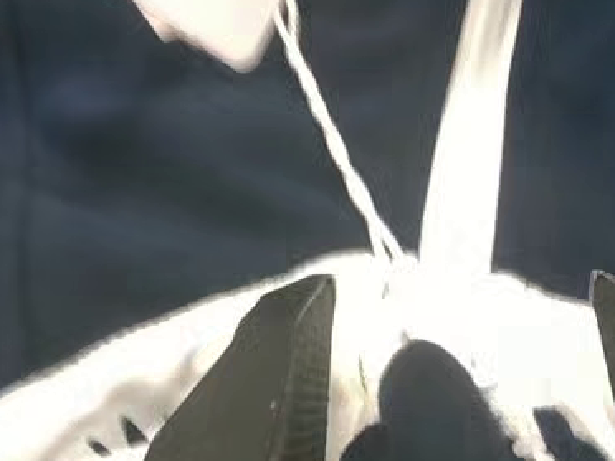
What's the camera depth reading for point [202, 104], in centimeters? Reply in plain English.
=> Roughly 15.8 centimeters from the viewpoint.
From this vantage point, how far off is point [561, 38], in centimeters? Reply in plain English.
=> It's 15.5 centimeters away.
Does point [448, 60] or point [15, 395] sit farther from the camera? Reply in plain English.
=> Looks like point [448, 60].
